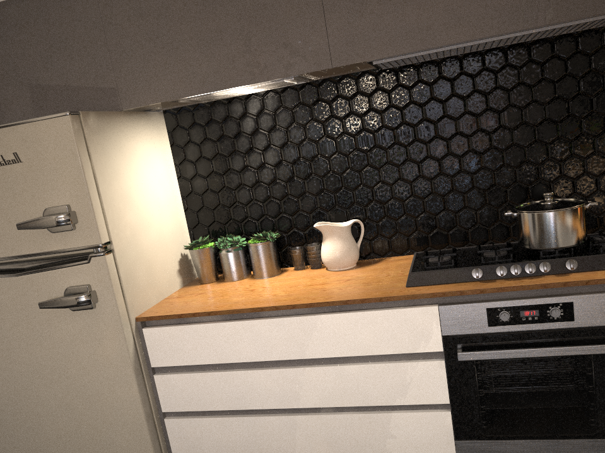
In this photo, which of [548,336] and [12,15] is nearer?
[548,336]

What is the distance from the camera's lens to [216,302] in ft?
7.45

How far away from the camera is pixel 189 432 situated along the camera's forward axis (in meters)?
2.30

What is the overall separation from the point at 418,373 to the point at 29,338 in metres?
1.56

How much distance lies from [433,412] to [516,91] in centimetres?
132

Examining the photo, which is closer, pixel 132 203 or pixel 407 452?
pixel 407 452

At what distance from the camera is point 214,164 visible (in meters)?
2.68

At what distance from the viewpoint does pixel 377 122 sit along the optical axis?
2446mm

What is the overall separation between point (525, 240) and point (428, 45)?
78 centimetres

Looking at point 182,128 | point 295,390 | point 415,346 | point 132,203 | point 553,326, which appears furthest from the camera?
point 182,128

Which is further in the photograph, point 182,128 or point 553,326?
point 182,128

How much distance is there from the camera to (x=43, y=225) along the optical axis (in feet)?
6.83

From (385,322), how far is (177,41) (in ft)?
4.46

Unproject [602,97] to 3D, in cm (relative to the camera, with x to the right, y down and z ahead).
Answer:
(117, -50, 221)

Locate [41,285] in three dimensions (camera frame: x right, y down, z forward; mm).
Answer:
(-1028, 235, 2206)

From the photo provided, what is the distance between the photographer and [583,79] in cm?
221

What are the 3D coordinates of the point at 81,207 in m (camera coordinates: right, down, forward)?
(-0.83, -0.07, 2.10)

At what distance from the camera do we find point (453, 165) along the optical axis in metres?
2.40

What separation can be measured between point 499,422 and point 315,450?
0.71m

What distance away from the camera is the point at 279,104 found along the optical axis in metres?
2.54

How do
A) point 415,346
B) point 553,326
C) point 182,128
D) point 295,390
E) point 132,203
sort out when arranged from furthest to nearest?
point 182,128, point 132,203, point 295,390, point 415,346, point 553,326

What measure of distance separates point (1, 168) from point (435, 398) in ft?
6.02

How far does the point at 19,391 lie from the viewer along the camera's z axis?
2349 mm
